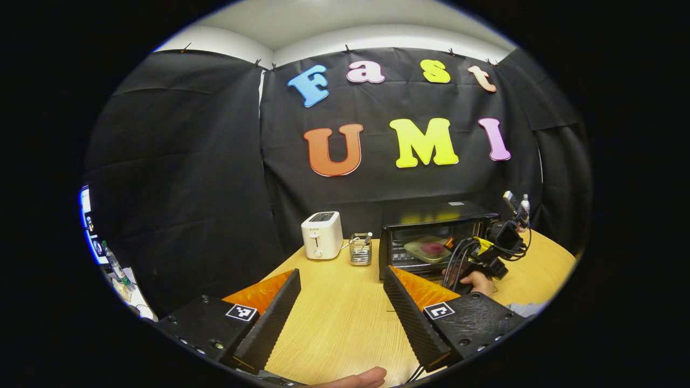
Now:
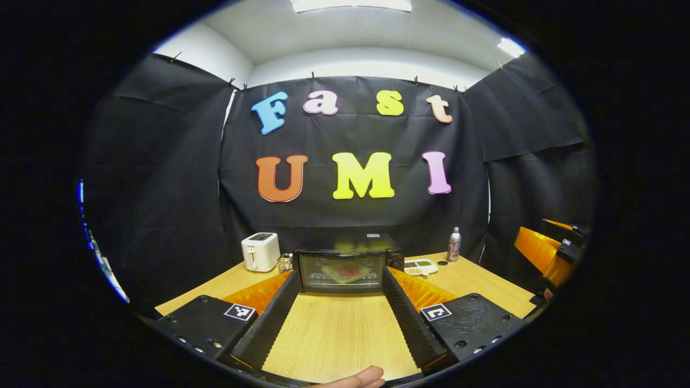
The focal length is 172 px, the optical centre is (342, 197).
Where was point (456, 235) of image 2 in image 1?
[525, 202]
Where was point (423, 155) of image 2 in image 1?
[480, 121]
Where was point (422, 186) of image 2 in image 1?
[483, 152]
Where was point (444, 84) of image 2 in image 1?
[477, 57]
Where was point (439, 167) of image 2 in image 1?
[496, 134]
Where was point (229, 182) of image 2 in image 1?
[275, 161]
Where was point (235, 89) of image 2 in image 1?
[263, 70]
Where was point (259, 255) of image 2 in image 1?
[324, 239]
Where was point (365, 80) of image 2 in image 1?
[403, 50]
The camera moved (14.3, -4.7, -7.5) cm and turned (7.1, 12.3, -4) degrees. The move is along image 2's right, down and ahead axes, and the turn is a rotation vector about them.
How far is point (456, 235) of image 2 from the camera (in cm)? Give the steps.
In image 1: (525, 202)
Lens distortion: too large to triangulate
Depth by eye ≈ 61.7 cm
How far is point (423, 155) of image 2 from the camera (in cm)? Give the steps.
In image 1: (480, 121)
Lens distortion: too large to triangulate
Depth by eye ≈ 89.2 cm
